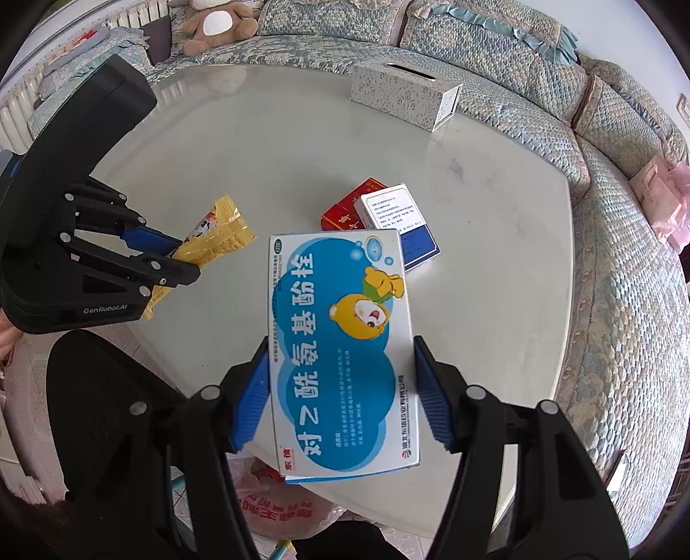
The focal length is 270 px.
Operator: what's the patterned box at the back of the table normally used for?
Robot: holding and dispensing tissues
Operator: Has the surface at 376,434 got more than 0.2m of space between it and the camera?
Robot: no
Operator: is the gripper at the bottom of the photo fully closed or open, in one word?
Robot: open
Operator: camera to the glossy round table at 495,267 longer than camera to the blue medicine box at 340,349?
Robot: yes
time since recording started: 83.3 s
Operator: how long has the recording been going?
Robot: 83.3 seconds
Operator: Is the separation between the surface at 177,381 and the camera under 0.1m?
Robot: no
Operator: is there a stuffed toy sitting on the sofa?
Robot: yes, there's a brown and white stuffed toy on the sofa.
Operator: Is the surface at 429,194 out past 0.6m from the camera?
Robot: no
